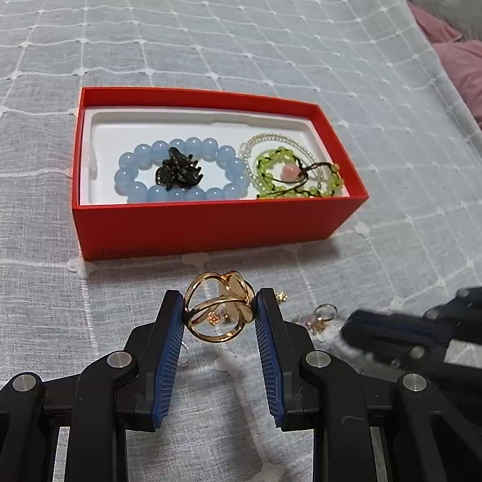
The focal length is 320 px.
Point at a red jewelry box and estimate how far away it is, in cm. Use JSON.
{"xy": [123, 230], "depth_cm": 15.8}
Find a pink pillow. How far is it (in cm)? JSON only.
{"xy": [434, 28], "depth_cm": 74.8}
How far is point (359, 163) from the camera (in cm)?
31.3
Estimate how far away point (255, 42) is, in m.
0.440
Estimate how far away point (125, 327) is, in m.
0.161
